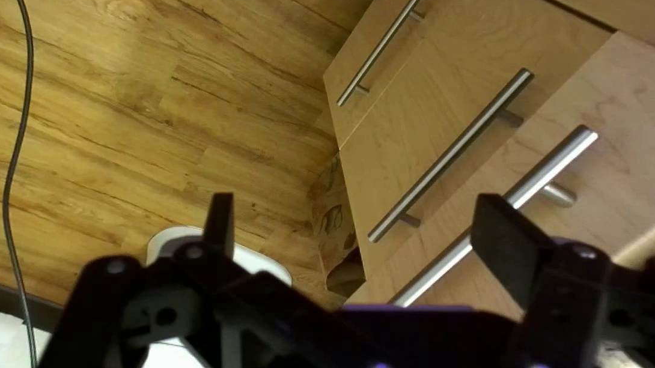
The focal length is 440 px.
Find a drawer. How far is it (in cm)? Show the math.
Position in the image: (500, 33)
Edges: (350, 202), (543, 0)
Size in pixels = sqrt((543 - 350)**2 + (202 - 0)**2) = 279 px
Real size ~ 29.3 cm
Distance from the camera = focal length * real size / size in pixels = 440 * 29.3 / 279 = 46.2 cm
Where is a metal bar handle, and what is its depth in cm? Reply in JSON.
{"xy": [492, 113], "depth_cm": 36.1}
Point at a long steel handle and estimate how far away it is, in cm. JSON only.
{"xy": [407, 14], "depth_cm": 60.4}
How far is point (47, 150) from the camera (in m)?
1.144
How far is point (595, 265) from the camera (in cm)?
11.0
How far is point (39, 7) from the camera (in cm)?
95.3
